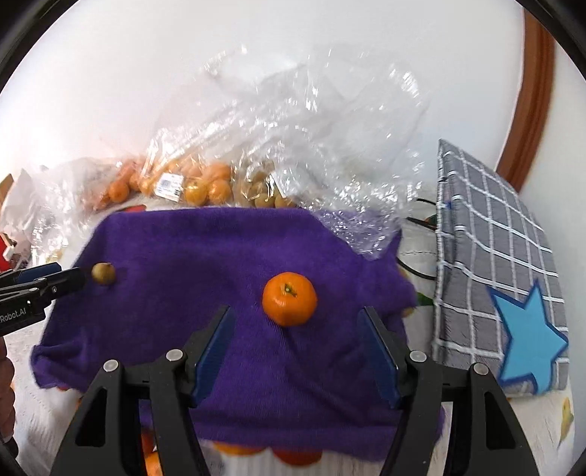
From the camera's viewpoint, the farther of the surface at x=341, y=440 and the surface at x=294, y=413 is the surface at x=294, y=413.
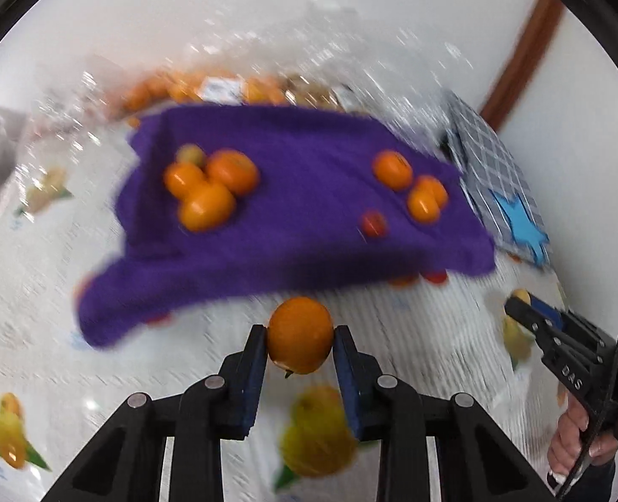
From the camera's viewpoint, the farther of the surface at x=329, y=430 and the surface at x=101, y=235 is the surface at x=101, y=235.
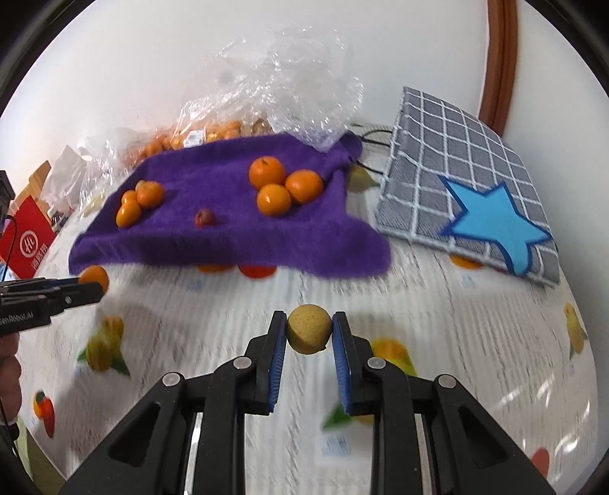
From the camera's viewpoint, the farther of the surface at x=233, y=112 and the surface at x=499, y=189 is the surface at x=233, y=112.
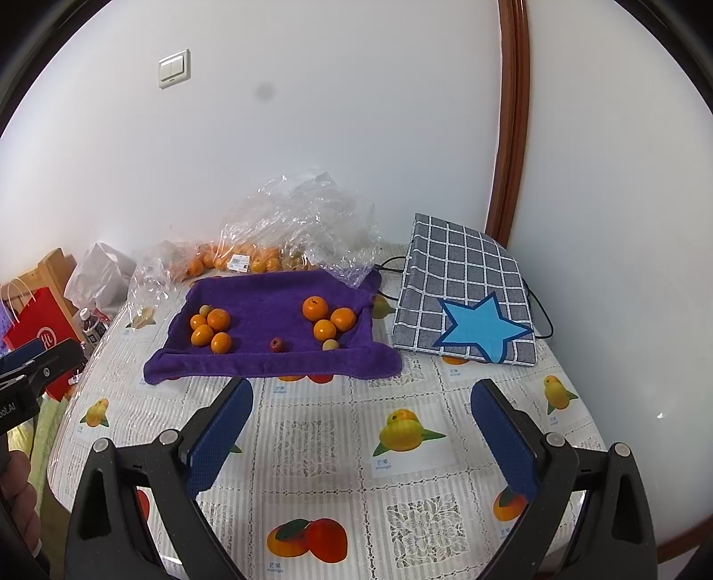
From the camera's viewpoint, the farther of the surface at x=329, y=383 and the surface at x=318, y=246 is the surface at x=318, y=246.
